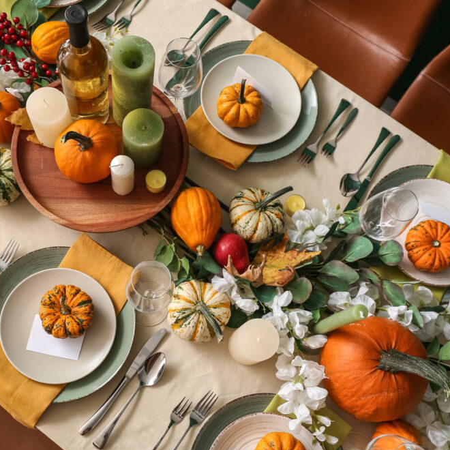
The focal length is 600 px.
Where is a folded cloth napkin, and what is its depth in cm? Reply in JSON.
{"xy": [19, 384], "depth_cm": 99.2}
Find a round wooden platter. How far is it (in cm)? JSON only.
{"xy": [101, 193], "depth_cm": 106.0}
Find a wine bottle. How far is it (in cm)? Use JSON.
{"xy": [84, 69], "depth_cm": 96.2}
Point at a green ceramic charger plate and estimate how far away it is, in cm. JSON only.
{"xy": [19, 277], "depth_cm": 105.9}
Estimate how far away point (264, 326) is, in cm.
97.5
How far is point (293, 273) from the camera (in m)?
1.000
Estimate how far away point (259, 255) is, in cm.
105.8
